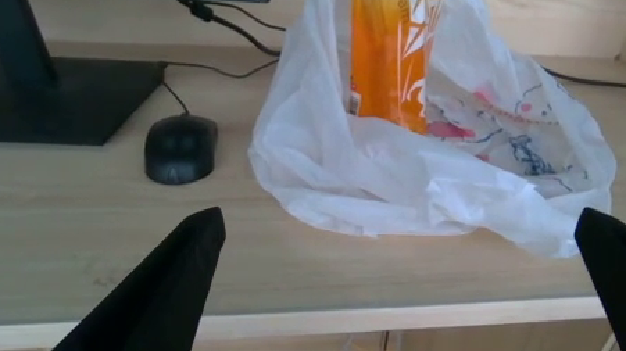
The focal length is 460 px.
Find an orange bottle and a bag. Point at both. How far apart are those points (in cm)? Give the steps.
Orange bottle: at (396, 7), depth ≈ 31.0 cm
Bag: at (492, 142), depth ≈ 42.0 cm
Gap in the image plane ≈ 11.6 cm
Depth gap = 42.0 − 31.0 = 11.0 cm
Distance = √(gap in the image plane² + depth gap²) = √(11.6² + 11.0²) = 16.0 cm
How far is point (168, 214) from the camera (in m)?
0.315
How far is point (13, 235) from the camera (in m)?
0.286
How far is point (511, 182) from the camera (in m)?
0.241
